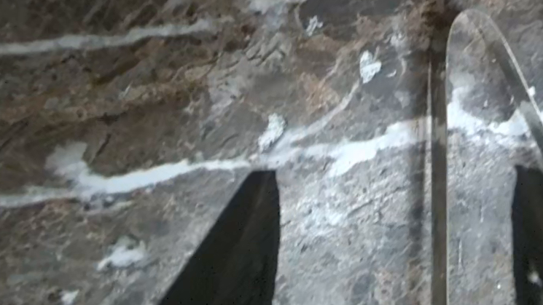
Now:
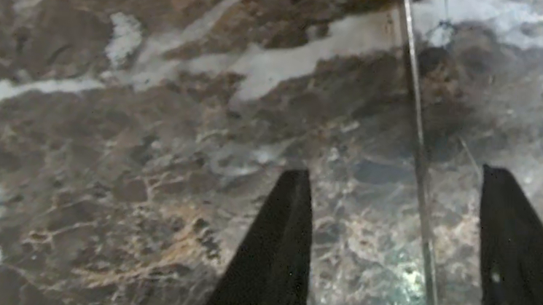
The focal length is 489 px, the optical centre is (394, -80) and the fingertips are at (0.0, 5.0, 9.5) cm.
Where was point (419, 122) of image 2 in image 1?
[426, 193]
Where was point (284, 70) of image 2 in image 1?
[358, 156]
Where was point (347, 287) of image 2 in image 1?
out of view
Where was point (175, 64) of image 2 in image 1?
[297, 150]
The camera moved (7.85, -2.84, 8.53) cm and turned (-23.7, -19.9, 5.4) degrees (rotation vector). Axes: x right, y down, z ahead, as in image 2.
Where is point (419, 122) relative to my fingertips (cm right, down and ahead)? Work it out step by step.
Same point in image 1: (426, 193)
Lens distortion: small
Corrected for the turn = (426, 193) rotated by (23.7, 19.9, -5.4) degrees = (610, -34)
Parallax in x = 610 − 419 = 191 px
Pixels from centre = 610 − 394 = 216 px
Depth = (focal length × move right − pixels from centre × move ahead) / parallax = (489 × 7.85 − 216 × 8.53) / 191 = (3838.65 − 1842.48) / 191 = 1996.17 / 191 = 10.5 cm
Right of the camera ≈ 0.5 cm
Down from the camera ≈ 4.1 cm
Offset = (right, down, depth) − fingertips = (0.5, 4.1, 10.5) − (0.0, 5.0, 9.5) = (0.5, -0.9, 1.0) cm
Would closing now pinch that exact spot? maybe
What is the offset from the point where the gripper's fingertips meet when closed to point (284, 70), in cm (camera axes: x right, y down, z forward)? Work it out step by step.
Same point in image 1: (358, 156)
Lens distortion: small
Corrected for the turn = (358, 156) rotated by (23.7, 19.9, -5.4) degrees = (541, -65)
Parallax in x = 541 − 284 = 257 px
Pixels from centre = 541 − 394 = 147 px
Depth = (focal length × move right − pixels from centre × move ahead) / parallax = (489 × 7.85 − 147 × 8.53) / 257 = (3838.65 − 1253.91) / 257 = 2584.74 / 257 = 10.1 cm
Right of the camera ≈ -2.3 cm
Down from the camera ≈ 2.9 cm
Offset = (right, down, depth) − fingertips = (-2.3, 2.9, 10.1) − (0.0, 5.0, 9.5) = (-2.3, -2.1, 0.6) cm
Would closing now pinch that exact spot? maybe
